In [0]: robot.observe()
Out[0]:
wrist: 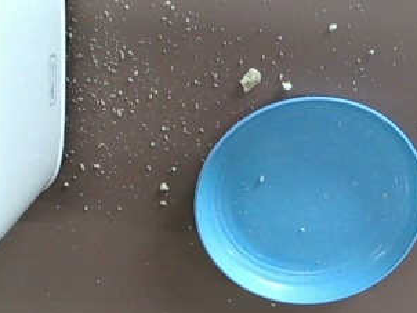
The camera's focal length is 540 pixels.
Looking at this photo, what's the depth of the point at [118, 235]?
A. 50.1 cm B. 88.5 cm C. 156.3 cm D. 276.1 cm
A
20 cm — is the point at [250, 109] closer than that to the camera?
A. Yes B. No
B
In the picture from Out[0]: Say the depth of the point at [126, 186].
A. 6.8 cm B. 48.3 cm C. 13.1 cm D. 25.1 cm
B
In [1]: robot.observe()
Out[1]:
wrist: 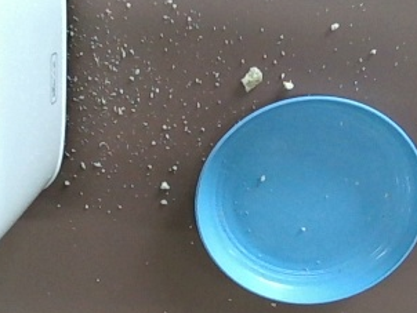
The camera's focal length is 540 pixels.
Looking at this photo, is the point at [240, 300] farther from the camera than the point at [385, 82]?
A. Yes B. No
A
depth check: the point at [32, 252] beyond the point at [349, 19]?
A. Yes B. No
A
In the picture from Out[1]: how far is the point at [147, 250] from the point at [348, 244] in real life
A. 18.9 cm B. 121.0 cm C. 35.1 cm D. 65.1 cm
A
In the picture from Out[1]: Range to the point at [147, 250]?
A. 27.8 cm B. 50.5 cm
B
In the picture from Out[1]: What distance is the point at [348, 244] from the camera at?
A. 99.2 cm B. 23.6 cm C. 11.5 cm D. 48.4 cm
D
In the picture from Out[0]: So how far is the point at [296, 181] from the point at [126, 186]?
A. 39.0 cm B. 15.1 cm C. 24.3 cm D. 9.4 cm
B
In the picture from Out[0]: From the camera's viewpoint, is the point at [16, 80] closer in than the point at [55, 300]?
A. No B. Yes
B
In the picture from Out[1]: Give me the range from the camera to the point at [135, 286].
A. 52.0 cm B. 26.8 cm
A
